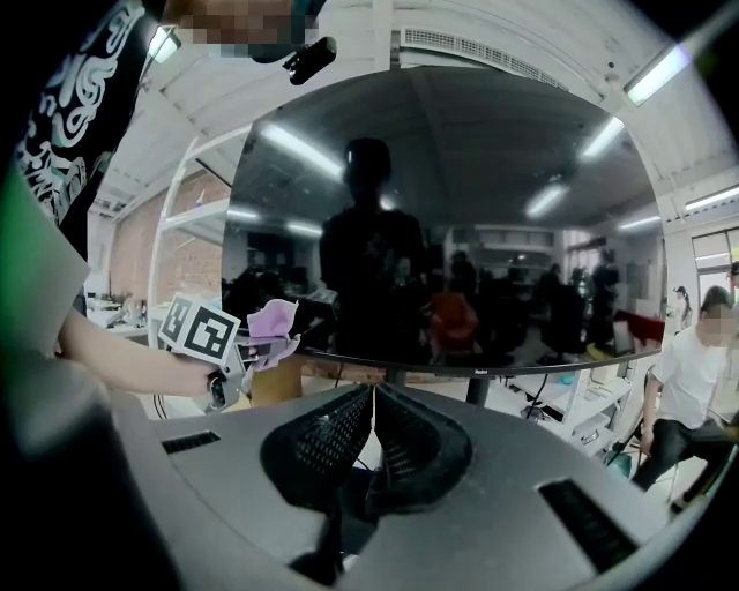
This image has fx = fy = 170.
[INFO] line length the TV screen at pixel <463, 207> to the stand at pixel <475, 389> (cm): 40.3
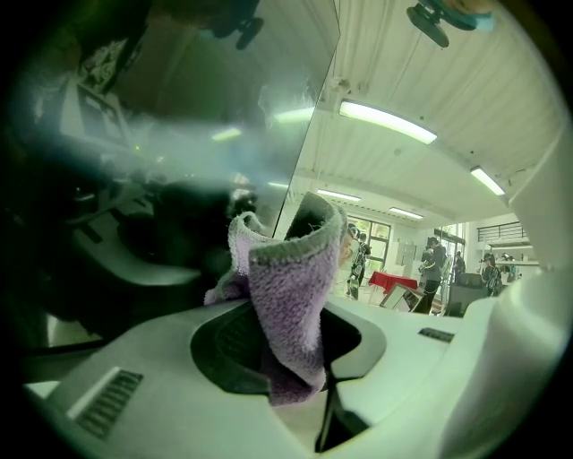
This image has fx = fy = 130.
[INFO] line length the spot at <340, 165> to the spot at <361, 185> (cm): 88.9
